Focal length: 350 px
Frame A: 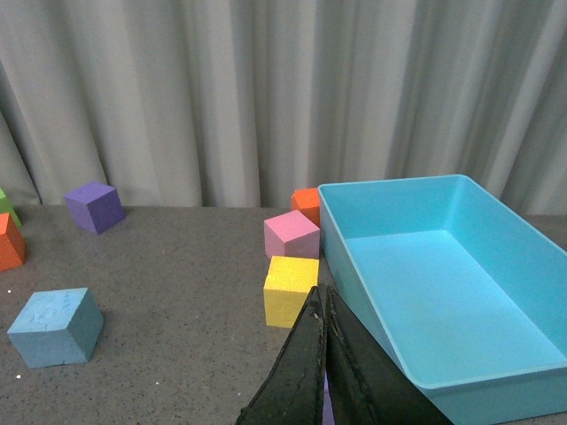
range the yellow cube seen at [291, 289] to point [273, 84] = 375mm
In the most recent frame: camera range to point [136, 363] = 384mm
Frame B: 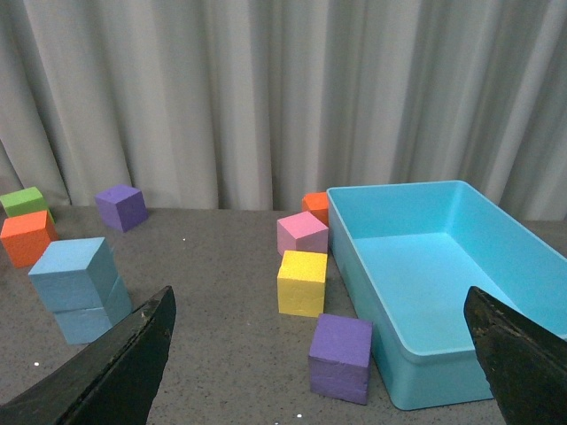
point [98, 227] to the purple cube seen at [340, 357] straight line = 532mm
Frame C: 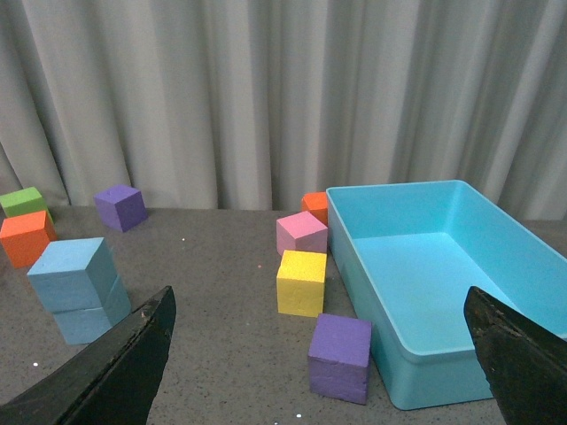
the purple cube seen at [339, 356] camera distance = 339mm
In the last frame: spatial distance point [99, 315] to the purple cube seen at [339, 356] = 276mm
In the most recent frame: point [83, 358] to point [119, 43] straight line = 653mm
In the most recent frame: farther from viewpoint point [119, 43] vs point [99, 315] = Point [119, 43]
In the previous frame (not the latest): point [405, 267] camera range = 551mm
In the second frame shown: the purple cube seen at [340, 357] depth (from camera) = 339mm
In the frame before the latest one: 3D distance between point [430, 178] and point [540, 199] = 206mm
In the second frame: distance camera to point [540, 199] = 672mm
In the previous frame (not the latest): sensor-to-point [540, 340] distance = 75mm
